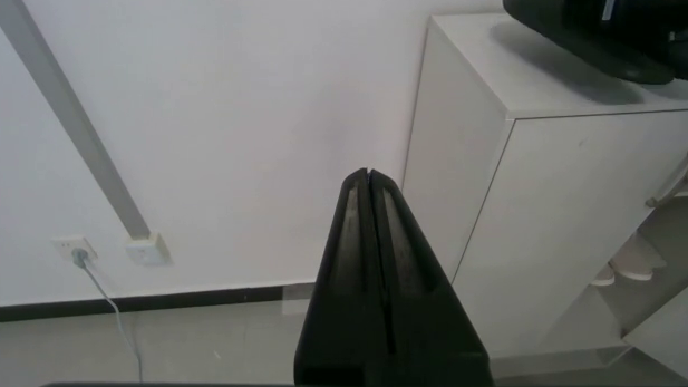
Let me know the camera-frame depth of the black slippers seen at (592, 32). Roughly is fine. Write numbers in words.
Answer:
Three hundred sixty-eight millimetres
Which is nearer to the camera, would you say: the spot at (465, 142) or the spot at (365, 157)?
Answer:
The spot at (465, 142)
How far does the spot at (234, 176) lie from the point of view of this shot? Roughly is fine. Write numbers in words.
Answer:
Seven hundred forty millimetres
